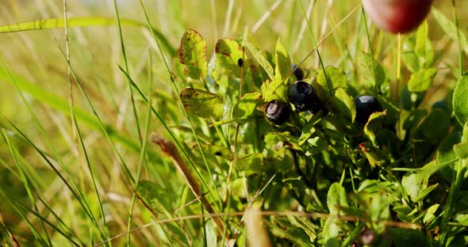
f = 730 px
**Question:** Depth comparison between the ripe blueberry at (304, 96) and the brown dry stalk at (186, 175): which is farther?
**Answer:** brown dry stalk

**Question:** Work out how far the cluster of blueberry at (314, 103) is from the camera's viewpoint. Use cm.
**Answer:** 18.2

**Question:** Range to the green grass blade at (90, 169), in cm?
**Answer:** 19.8

**Question:** What's the distance from my viewpoint to the green leaf at (193, 55), in cm?
**Answer:** 20.1

**Question:** Let me know the length of the cluster of blueberry at (314, 103). Use cm.
**Answer:** 2.8

**Question:** What's the end-to-end length of the green leaf at (193, 55), in cm?
**Answer:** 1.4

